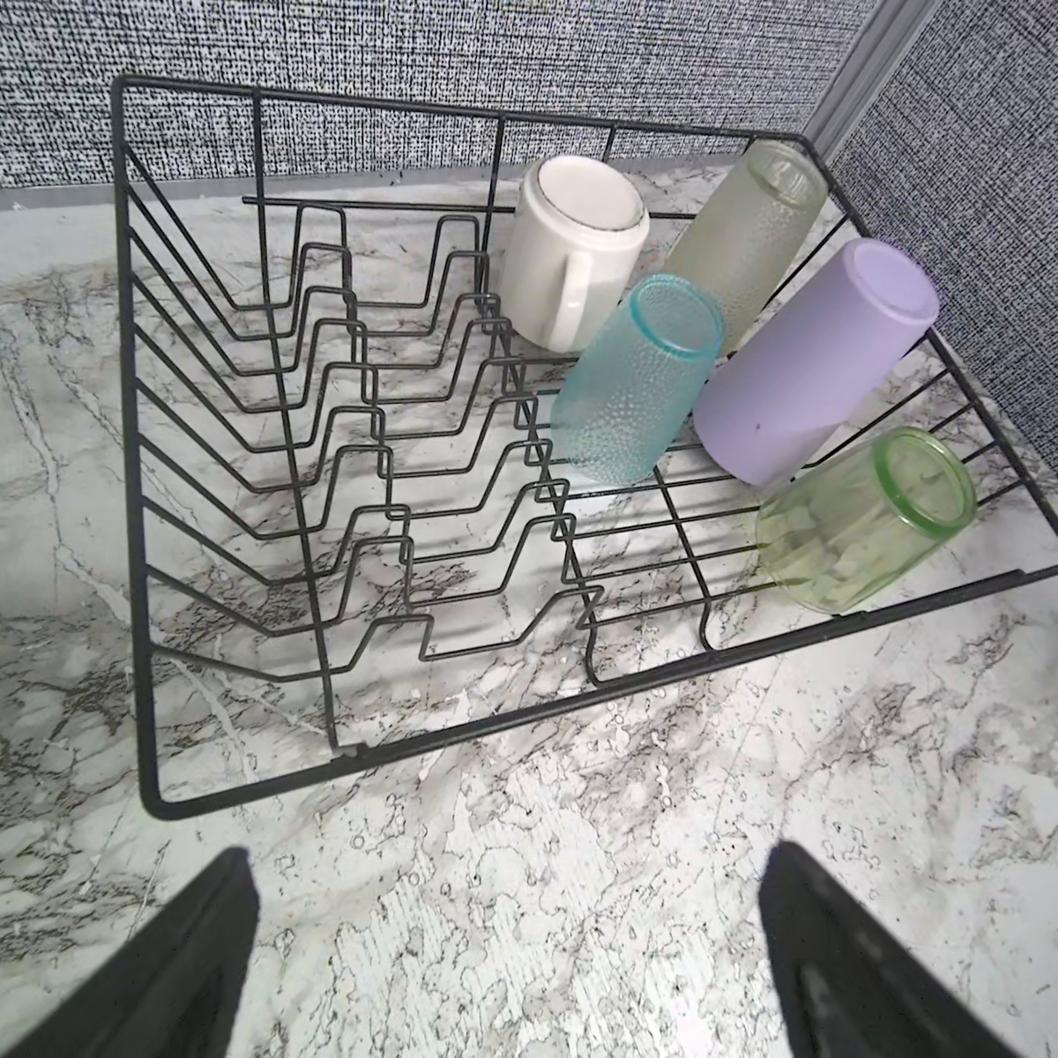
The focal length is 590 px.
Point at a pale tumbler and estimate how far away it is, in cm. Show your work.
Pixel: (641, 372)
Opposite edges: (589, 347), (688, 413)
Apparent size = √((688 - 589)² + (413 - 347)²) = 119 px
Physical size ≈ 6.5 cm
Distance = focal length × physical size / apparent size = 590 × 6.5 / 119 = 32.2 cm
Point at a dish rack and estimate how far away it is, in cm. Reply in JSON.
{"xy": [394, 592], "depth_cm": 33.8}
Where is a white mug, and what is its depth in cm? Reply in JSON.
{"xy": [582, 218], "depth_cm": 34.7}
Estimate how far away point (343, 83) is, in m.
0.458
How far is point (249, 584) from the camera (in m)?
0.320
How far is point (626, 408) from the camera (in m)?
0.328
